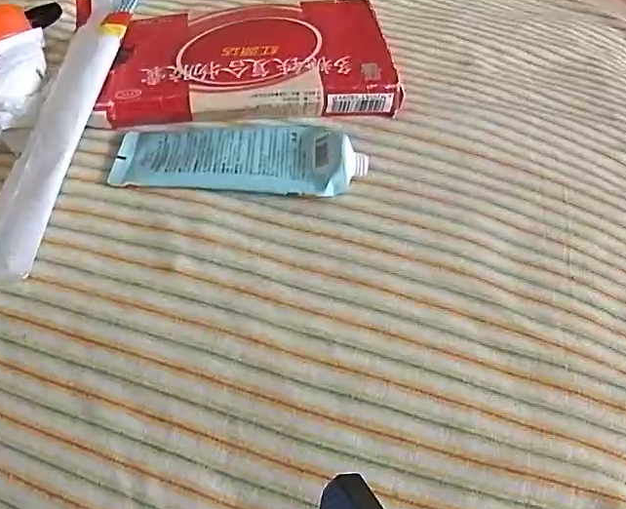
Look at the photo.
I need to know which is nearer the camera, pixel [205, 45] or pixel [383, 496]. pixel [383, 496]
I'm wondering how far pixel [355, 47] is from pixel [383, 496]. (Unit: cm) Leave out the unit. 20.2
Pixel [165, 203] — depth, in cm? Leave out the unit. 23.7
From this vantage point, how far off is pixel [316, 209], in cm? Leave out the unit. 24.2
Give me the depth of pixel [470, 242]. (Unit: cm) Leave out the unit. 23.9
